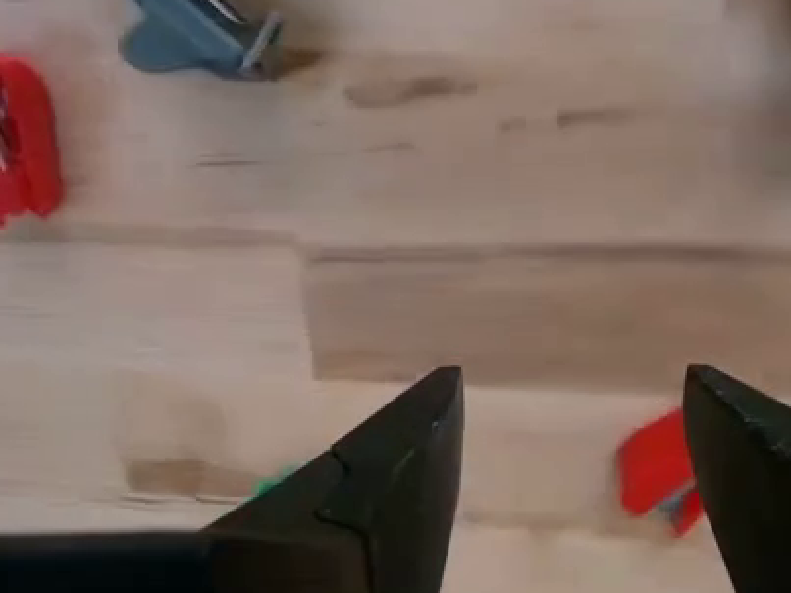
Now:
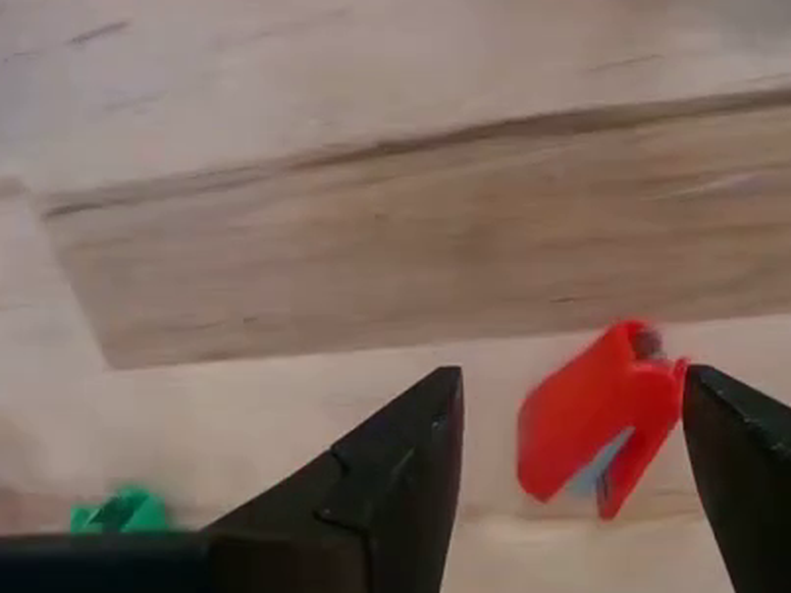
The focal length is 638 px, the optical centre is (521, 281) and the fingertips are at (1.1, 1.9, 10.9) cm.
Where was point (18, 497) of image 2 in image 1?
[204, 468]
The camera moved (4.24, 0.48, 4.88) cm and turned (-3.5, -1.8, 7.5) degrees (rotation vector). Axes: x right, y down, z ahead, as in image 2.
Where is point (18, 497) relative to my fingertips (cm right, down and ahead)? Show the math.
In image 1: (204, 468)
Lens distortion: small
With the camera's turn undone = (204, 468) rotated by (3.5, 1.8, -7.5) degrees = (257, 461)
Parallax in x = 257 - 18 = 239 px
Pixels from centre = 257 - 521 = -264 px
Depth = (focal length · move right - pixels from centre · move ahead) / parallax = (638 · 4.24 - (-264) · 4.88) / 239 = (2705.12 - (-1288.32)) / 239 = 3993.44 / 239 = 16.7 cm
Right of the camera ≈ -13.4 cm
Down from the camera ≈ 5.7 cm
Offset = (right, down, depth) - fingertips = (-13.4, 5.7, 16.7) - (1.1, 1.9, 10.9) = (-14.5, 3.8, 5.8) cm
Is that point where the fingertips would close? no
